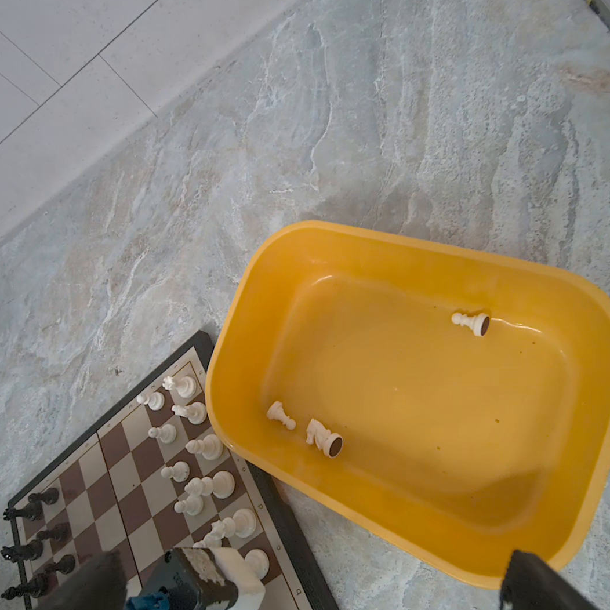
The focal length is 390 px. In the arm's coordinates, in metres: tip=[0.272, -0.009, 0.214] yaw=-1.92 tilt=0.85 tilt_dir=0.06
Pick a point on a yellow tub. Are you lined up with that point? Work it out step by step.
Yellow tub: pixel (480, 425)
Where the gripper would land if it went straight down: (426, 511)
Error right in the image: about 0.040 m
Error up in the image: about 0.053 m
Image right, in the arm's axes = (cos(yaw), sin(yaw)) = (cos(-1.92), sin(-1.92)) = (-0.342, -0.940)
Image up, in the arm's axes = (-sin(yaw), cos(yaw)) = (0.940, -0.342)
Move = error right * image right + error up * image up = 0.040 * (-0.342, -0.940) + 0.053 * (0.940, -0.342) = (0.036, -0.056) m
New position = tip + move = (0.272, -0.009) + (0.036, -0.056) = (0.308, -0.065) m
Length of the move = sqrt(0.036^2 + (-0.056)^2) = 0.067 m
Lined up (within 0.02 m)? 0.067 >= 0.02, so no
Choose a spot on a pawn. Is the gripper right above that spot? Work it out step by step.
Pawn: pixel (175, 472)
Where the gripper would land if it went straight down: (426, 511)
Error right in the image: about -0.210 m
Error up in the image: about 0.028 m
Image right, in the arm's axes = (cos(yaw), sin(yaw)) = (cos(-1.92), sin(-1.92)) = (-0.342, -0.940)
Image up, in the arm's axes = (-sin(yaw), cos(yaw)) = (0.940, -0.342)
Move = error right * image right + error up * image up = -0.210 * (-0.342, -0.940) + 0.028 * (0.940, -0.342) = (0.098, 0.188) m
New position = tip + move = (0.272, -0.009) + (0.098, 0.188) = (0.370, 0.179) m
Length of the move = sqrt(0.098^2 + 0.188^2) = 0.212 m
Lined up (within 0.02 m)? 0.212 >= 0.02, so no
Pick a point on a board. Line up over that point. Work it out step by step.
Board: pixel (117, 498)
Where the gripper would land if it went straight down: (426, 511)
Error right in the image: about -0.280 m
Error up in the image: about 0.007 m
Image right, in the arm's axes = (cos(yaw), sin(yaw)) = (cos(-1.92), sin(-1.92)) = (-0.342, -0.940)
Image up, in the arm's axes = (-sin(yaw), cos(yaw)) = (0.940, -0.342)
Move = error right * image right + error up * image up = -0.280 * (-0.342, -0.940) + 0.007 * (0.940, -0.342) = (0.102, 0.261) m
New position = tip + move = (0.272, -0.009) + (0.102, 0.261) = (0.374, 0.252) m
Length of the move = sqrt(0.102^2 + 0.261^2) = 0.280 m
Lined up already (within 0.02 m)? 0.280 >= 0.02, so no
